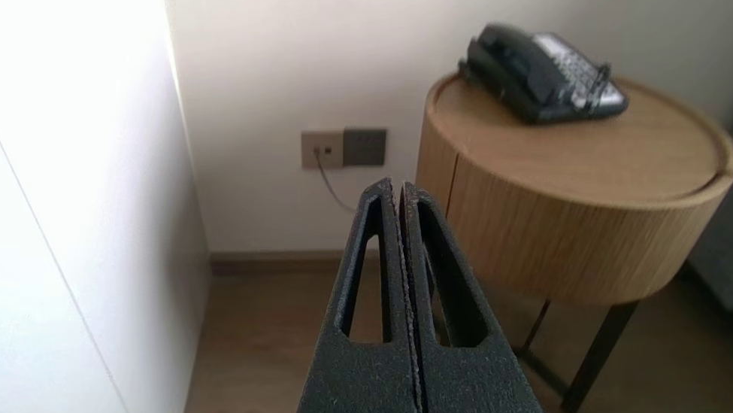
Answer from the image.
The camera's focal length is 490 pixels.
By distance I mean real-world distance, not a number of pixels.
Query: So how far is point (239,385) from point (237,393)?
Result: about 1.8 cm
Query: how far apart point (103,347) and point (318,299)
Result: about 63.2 cm
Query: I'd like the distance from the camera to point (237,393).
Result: about 98.1 cm
